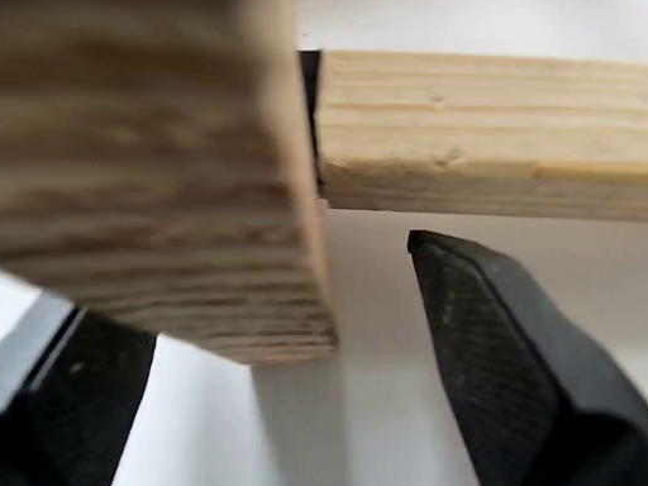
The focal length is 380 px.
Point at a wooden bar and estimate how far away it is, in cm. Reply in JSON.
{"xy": [429, 133], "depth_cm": 7.8}
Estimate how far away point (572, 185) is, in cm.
7.7
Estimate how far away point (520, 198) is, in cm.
8.1
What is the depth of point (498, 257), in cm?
6.8
